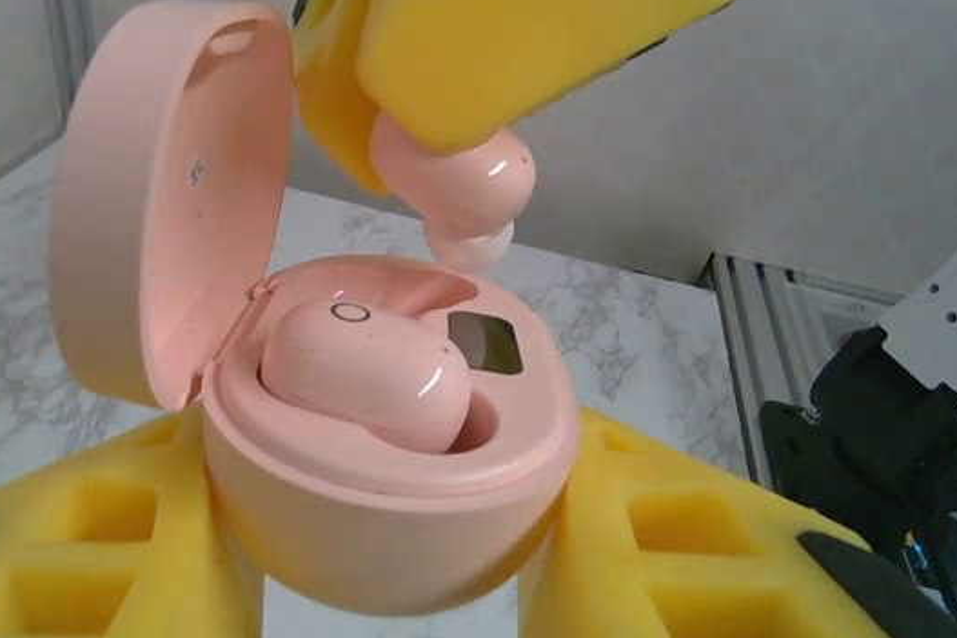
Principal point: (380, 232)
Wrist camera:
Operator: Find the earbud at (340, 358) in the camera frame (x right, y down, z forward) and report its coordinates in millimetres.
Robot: (-4, 12, 65)
